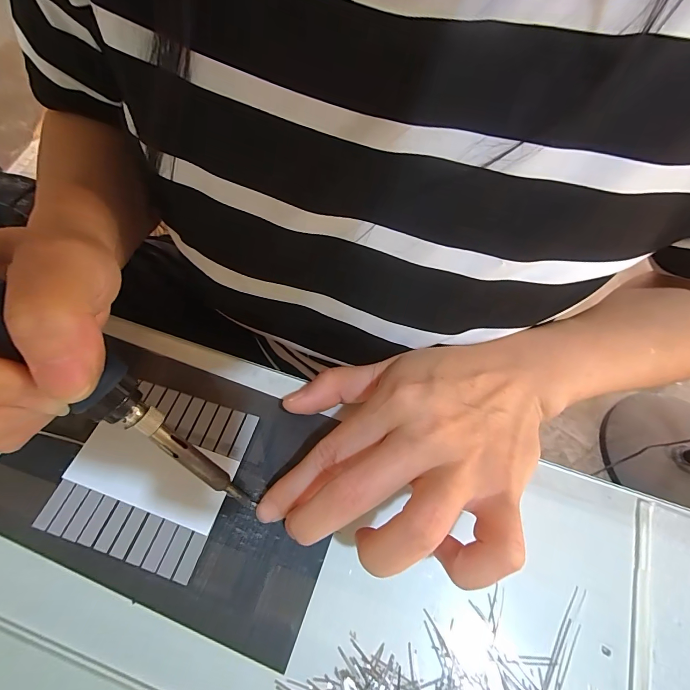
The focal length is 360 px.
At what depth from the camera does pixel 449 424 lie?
0.155 metres

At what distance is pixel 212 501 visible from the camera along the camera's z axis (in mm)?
176

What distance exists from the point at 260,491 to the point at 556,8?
22.6cm

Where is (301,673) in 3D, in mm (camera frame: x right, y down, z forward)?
(-18, 136, 150)

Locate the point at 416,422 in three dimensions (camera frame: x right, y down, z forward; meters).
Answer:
(0.031, 0.033, 0.155)

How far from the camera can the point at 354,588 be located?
0.165 metres

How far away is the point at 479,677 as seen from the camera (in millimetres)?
149

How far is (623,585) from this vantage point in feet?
0.546

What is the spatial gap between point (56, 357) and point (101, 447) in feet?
0.314

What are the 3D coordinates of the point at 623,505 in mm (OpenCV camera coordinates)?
(140, 80, 181)

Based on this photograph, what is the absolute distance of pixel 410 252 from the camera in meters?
0.181

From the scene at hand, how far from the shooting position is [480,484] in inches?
5.80

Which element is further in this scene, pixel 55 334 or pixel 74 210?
pixel 74 210

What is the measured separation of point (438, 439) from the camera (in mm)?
150

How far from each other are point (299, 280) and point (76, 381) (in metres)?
0.123

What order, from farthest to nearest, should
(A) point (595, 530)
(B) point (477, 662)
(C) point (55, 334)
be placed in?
(A) point (595, 530), (B) point (477, 662), (C) point (55, 334)

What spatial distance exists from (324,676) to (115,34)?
288mm

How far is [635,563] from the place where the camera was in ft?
0.555

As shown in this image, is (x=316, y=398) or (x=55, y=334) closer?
(x=55, y=334)

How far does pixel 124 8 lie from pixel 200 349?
15.6 cm

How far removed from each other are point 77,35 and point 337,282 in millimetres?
203

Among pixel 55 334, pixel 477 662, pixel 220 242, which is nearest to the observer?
pixel 55 334

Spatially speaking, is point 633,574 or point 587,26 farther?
point 633,574
